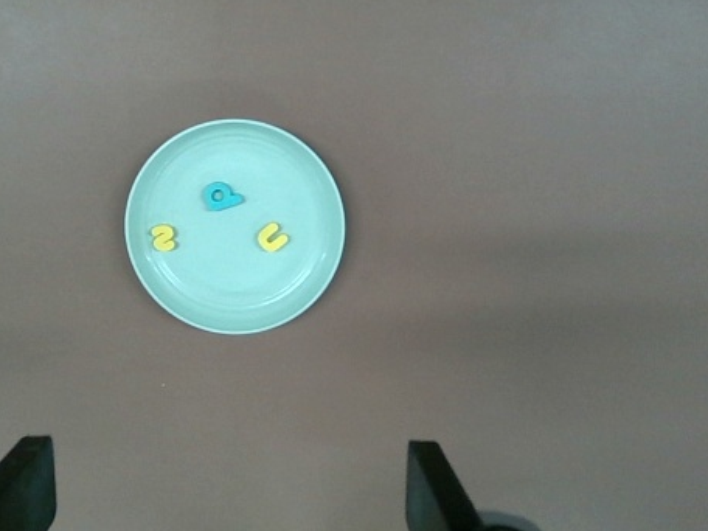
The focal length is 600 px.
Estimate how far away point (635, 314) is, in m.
0.585
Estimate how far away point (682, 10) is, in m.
0.528
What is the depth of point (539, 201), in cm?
56.3
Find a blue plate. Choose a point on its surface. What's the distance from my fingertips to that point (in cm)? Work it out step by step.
Where the fingertips would meet: pixel (236, 454), depth ~ 16.4 cm
Blue plate: pixel (235, 210), depth ~ 56.2 cm
Ahead = object depth - fingertip depth = 56.2 - 16.4 = 39.8 cm
Right of the fingertips ~ -2.7 cm
Down from the fingertips ~ -8.3 cm
Straight-line distance = sqrt(ahead**2 + right**2 + down**2) = sqrt(39.8**2 + (-2.7)**2 + (-8.3)**2) = 40.7 cm
